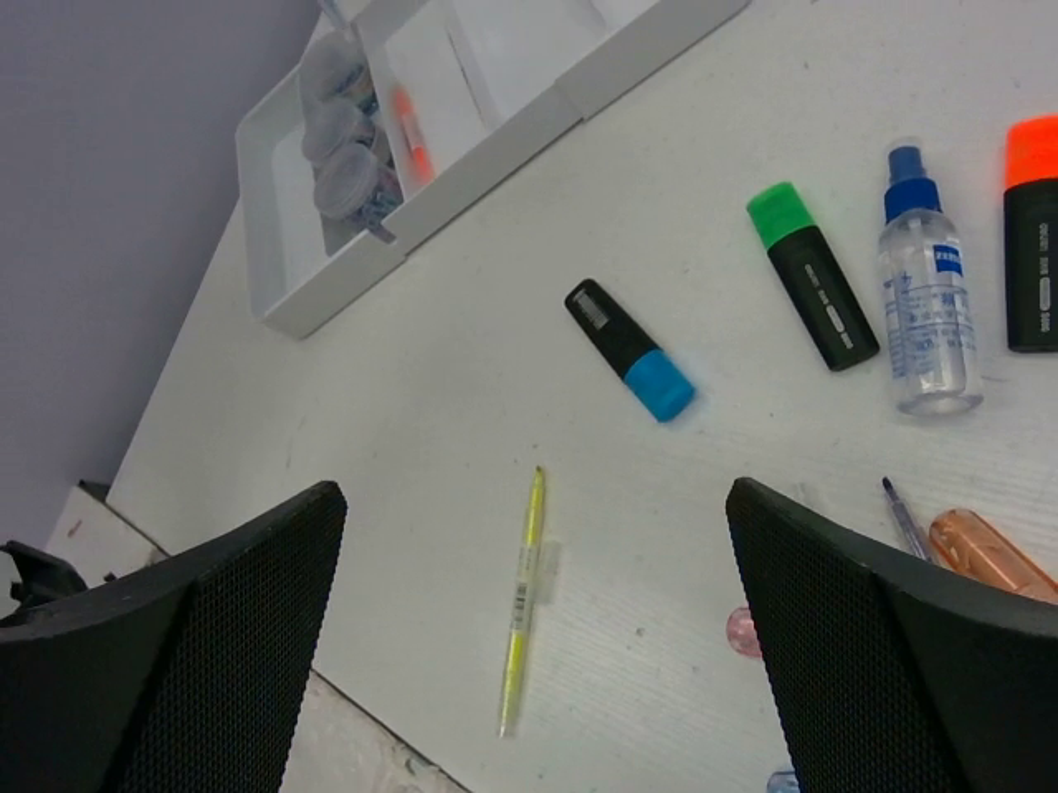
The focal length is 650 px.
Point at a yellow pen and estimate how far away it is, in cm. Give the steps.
Location: (534, 512)
Endpoints: (505, 736), (541, 468)
Span in the image = sqrt((541 - 505)**2 + (736 - 468)**2) = 270 px
Actual span ~ 14.5 cm
Depth = focal length * actual span / span in the image = 650 * 14.5 / 270 = 34.9 cm
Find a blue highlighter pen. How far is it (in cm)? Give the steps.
Location: (630, 351)
Endpoints: (611, 364), (646, 334)
Span in the image = sqrt((646 - 611)**2 + (364 - 334)**2) = 46 px
Actual span ~ 2.5 cm
Depth = focal length * actual span / span in the image = 650 * 2.5 / 46 = 35.3 cm
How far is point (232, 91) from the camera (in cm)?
70.7
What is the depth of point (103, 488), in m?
0.672
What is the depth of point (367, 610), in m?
0.420
